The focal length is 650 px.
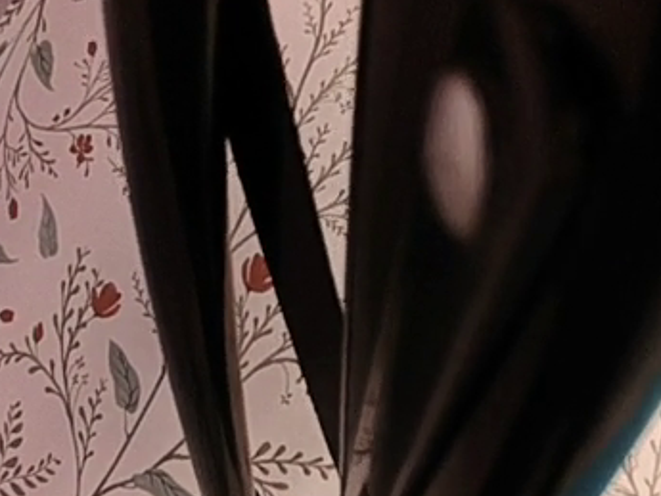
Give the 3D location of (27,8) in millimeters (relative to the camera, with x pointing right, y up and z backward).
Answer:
(-171, 134, -325)

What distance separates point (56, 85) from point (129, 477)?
0.19 metres

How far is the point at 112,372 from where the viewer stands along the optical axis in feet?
0.88

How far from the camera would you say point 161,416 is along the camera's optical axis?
257 millimetres

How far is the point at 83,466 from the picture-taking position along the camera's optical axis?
0.27 m

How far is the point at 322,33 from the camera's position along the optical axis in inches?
10.45

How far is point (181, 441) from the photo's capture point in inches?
9.96

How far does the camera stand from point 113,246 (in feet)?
0.91

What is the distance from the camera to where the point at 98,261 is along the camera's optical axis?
279 millimetres

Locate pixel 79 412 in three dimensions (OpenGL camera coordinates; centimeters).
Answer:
(-11.3, -7.0, -27.0)

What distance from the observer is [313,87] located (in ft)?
0.86

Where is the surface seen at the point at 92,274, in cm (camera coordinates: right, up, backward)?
(-10.6, -1.0, -27.9)

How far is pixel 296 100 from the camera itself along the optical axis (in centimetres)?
26.3
